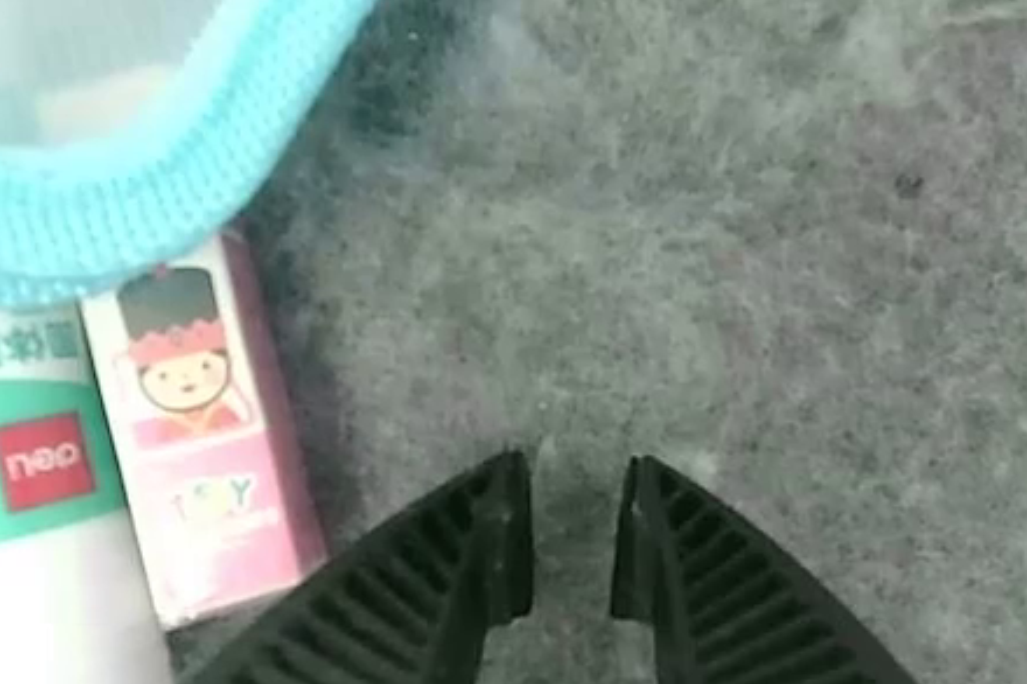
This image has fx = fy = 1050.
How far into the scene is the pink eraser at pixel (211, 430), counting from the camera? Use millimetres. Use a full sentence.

From the lens, the pink eraser at pixel (211, 430) is about 127 millimetres away.

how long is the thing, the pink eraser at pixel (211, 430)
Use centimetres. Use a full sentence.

Physically, the pink eraser at pixel (211, 430) is about 4.1 centimetres in length.

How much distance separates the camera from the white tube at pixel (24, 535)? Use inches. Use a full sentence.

The white tube at pixel (24, 535) is at a depth of 4.8 inches.

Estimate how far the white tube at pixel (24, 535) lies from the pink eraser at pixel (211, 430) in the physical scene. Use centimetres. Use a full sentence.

The estimated distance from the white tube at pixel (24, 535) to the pink eraser at pixel (211, 430) is 2.3 centimetres.

